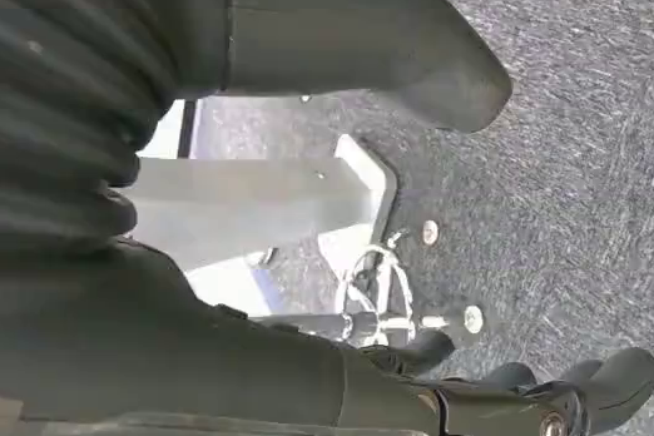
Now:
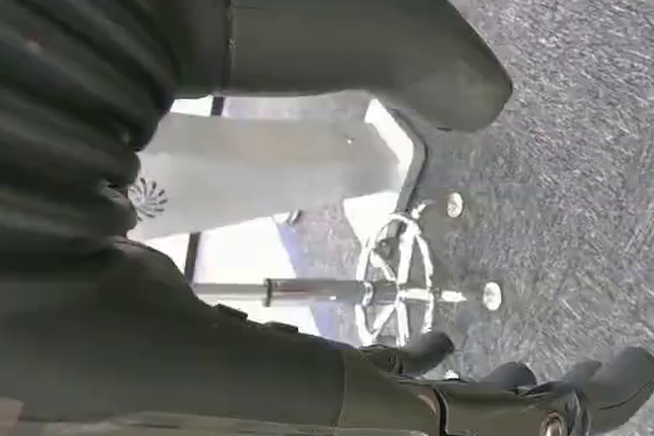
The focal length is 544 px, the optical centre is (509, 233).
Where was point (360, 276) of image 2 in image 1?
[338, 309]
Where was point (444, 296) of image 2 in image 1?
[425, 323]
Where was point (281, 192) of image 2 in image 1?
[255, 230]
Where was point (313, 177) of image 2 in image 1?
[286, 213]
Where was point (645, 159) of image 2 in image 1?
[614, 172]
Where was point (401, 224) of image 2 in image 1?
[378, 255]
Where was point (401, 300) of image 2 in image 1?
[382, 330]
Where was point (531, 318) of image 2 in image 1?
[514, 338]
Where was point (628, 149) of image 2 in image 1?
[596, 164]
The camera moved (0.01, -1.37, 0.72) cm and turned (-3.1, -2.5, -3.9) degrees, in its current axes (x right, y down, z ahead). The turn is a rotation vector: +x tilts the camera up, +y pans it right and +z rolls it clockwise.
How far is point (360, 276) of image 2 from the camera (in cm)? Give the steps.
Same point in image 1: (338, 309)
Lens distortion: small
Without the rotation = (338, 309) rotated by (3.1, 2.5, 3.9) degrees = (361, 268)
Parallax in y = 268 - 276 = -8 px, too small to triangulate
Depth by eye ≈ 117.5 cm
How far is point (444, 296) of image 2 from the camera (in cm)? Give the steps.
Same point in image 1: (425, 323)
Lens distortion: small
Without the rotation = (425, 323) rotated by (3.1, 2.5, 3.9) degrees = (445, 288)
Parallax in y = 288 - 296 = -8 px, too small to triangulate
Depth by eye ≈ 96.5 cm
